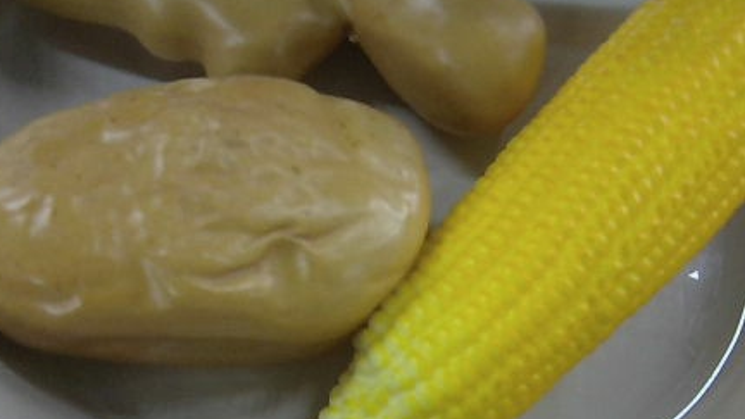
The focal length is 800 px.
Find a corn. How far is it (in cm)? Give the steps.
Location: (635, 164)
Opposite edges: (513, 141), (663, 283)
Apparent size = √((663 - 513)² + (283 - 141)²) = 207 px
Actual size ≈ 4.7 cm
Depth = focal length × actual size / apparent size = 800 × 4.7 / 207 = 18.2 cm
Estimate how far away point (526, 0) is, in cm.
21.6
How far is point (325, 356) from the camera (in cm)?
19.0
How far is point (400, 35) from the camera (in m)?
0.196
